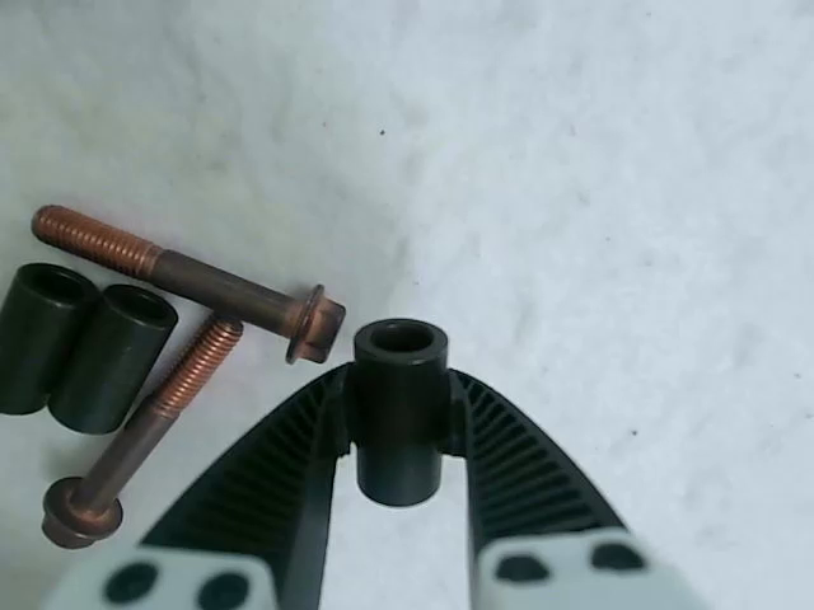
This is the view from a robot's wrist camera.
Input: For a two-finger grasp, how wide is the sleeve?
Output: about 2.3cm
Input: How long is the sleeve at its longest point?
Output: about 4.1cm
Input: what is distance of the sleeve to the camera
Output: about 11.8cm
